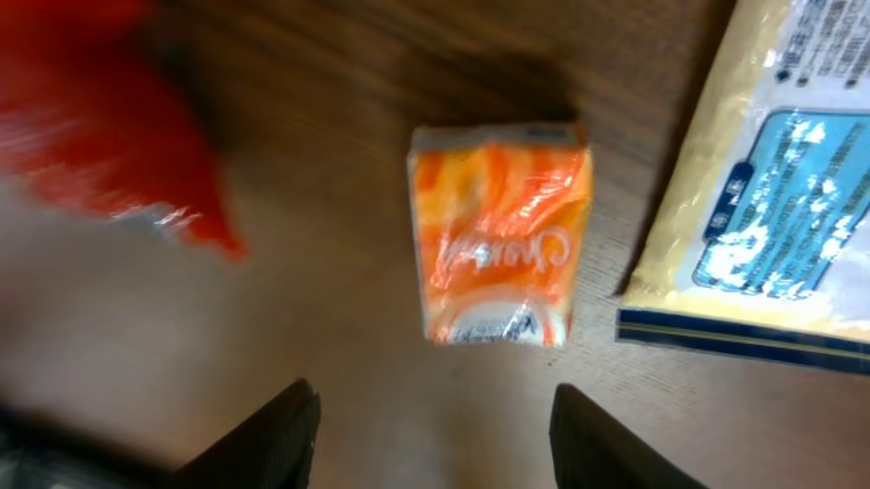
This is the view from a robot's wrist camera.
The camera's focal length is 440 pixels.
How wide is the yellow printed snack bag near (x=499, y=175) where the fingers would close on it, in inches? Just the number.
1.9
